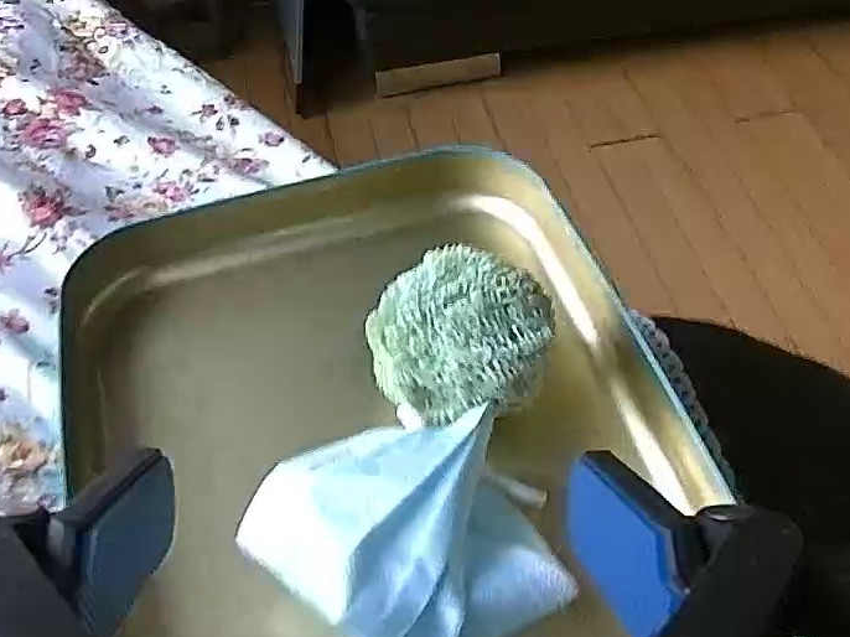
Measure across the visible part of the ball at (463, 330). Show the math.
True span ≈ 6.5 cm
Edges: (365, 347), (554, 315)
Span in pixels = √((554 − 365)² + (347 − 315)²) = 192 px
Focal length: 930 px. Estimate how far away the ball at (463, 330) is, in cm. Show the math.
Distance = focal length × true span / span in pixels = 930 × 6.5 / 192 = 31.5 cm
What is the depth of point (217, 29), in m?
1.227
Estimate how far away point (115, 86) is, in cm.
53.7
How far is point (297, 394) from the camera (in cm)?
34.4
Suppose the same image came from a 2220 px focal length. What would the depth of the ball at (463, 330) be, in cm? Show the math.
Distance = focal length × true span / span in pixels = 2220 × 6.5 / 192 = 75.2 cm
